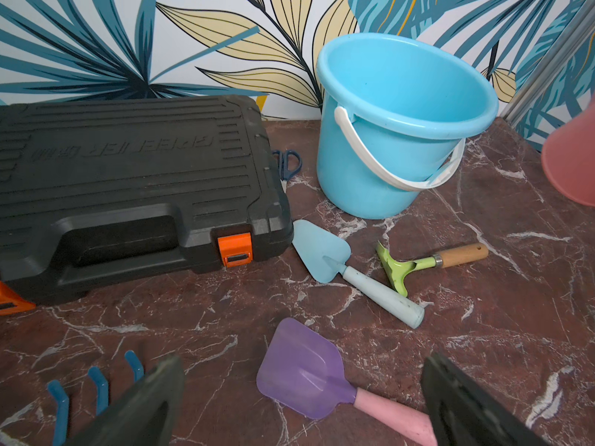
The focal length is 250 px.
Pick the nearer of the surface at x=140, y=60 and the surface at x=364, y=184.
a: the surface at x=140, y=60
b: the surface at x=364, y=184
b
Pick the nearer of the surface at x=113, y=26 and the surface at x=480, y=349.
a: the surface at x=113, y=26
b: the surface at x=480, y=349
b
Pick the nearer of the surface at x=236, y=384 and the surface at x=391, y=204.
a: the surface at x=391, y=204
b: the surface at x=236, y=384
b
What is the distance between the surface at x=236, y=384 and the surface at x=480, y=349, measured point to point?
a: 19.2 inches
b: 11.6 inches
b
The surface at x=572, y=343 is how far from the camera?
a: 12.7 inches
b: 19.5 inches
a
